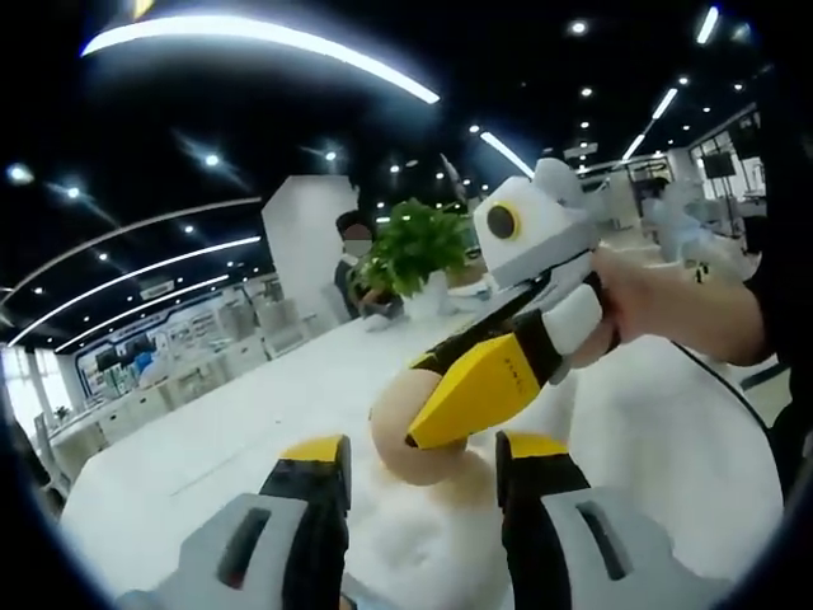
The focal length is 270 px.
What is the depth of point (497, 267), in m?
0.181
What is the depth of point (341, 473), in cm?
7.9
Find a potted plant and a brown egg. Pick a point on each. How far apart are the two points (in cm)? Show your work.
Potted plant: at (419, 247), depth ≈ 66.1 cm
Brown egg: at (422, 467), depth ≈ 9.4 cm
Offset across the image ≈ 21.8 cm
Depth offset = 66.1 - 9.4 = 56.7 cm
Straight-line distance = sqrt(offset across the image^2 + depth offset^2) = sqrt(21.8^2 + 56.7^2) = 60.7 cm
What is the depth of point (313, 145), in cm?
283.9
